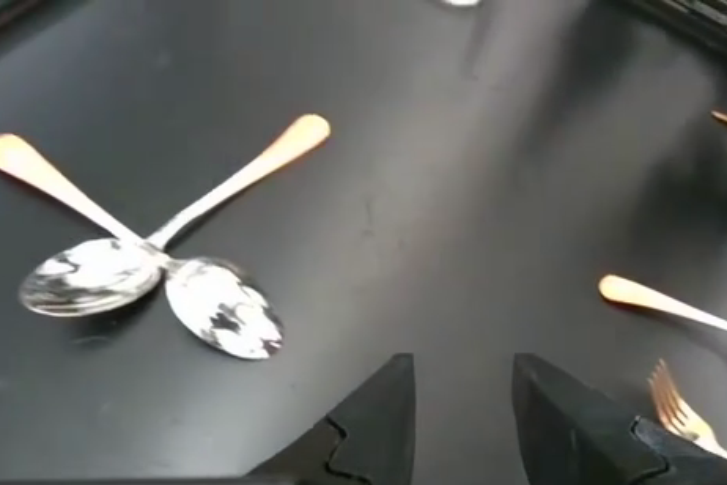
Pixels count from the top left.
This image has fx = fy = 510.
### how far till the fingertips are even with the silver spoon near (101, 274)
Approximately 139 mm.

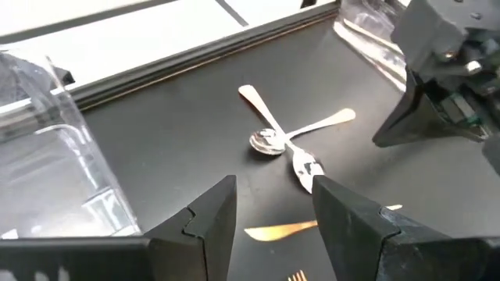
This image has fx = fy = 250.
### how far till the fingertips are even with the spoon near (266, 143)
Approximately 212 mm.

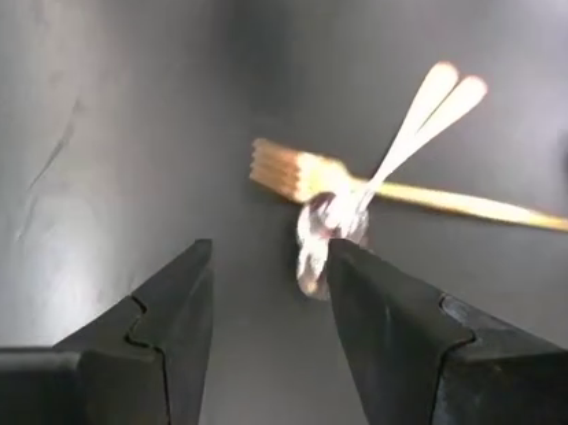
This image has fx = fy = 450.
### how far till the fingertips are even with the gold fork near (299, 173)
Approximately 147 mm.

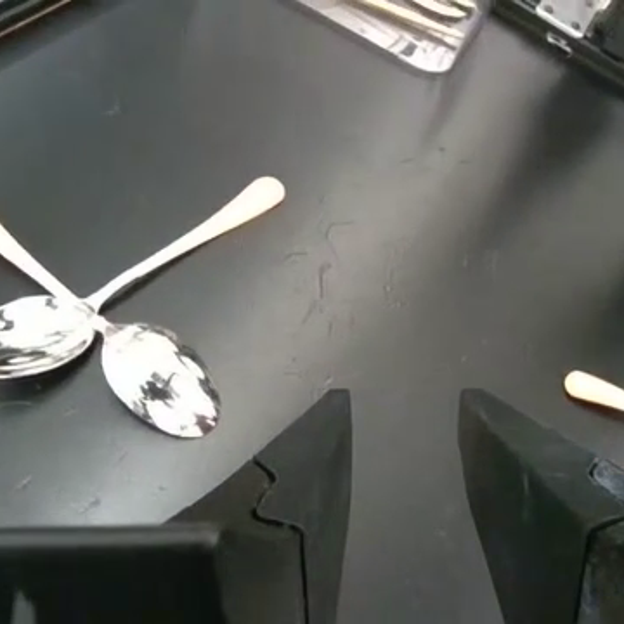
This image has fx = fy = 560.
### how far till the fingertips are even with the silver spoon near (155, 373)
Approximately 150 mm.

